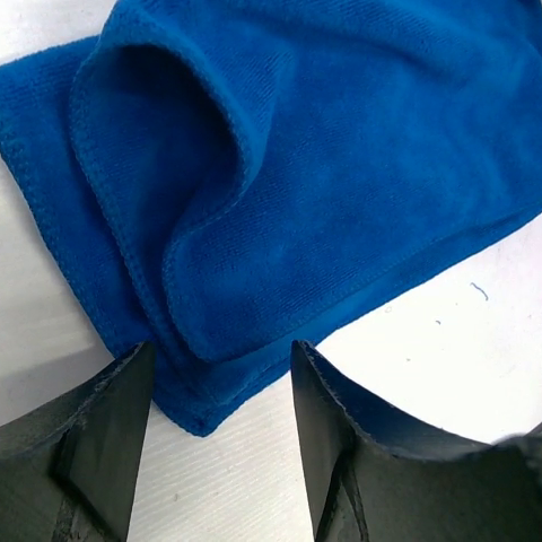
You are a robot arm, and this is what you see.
Looking down the gripper's axis, the fingertips are behind the blue towel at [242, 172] by 30 mm.
